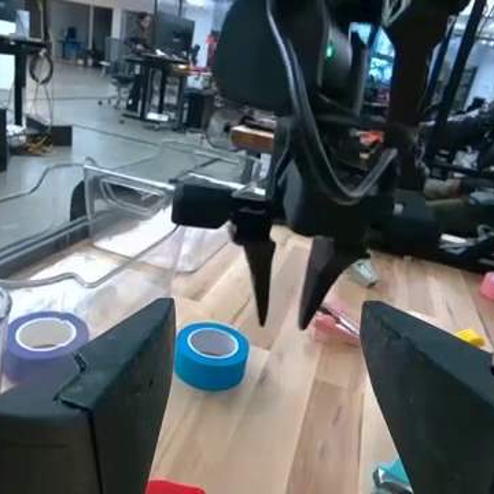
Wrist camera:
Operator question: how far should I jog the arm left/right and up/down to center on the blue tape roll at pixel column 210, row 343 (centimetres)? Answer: Left by 2.8cm, down by 14.5cm
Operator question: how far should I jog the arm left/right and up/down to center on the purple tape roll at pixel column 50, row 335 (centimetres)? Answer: Left by 14.9cm, down by 12.0cm
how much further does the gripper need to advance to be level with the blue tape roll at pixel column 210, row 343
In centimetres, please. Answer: 22.8cm
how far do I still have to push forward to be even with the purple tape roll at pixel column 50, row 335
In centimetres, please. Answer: 19.8cm
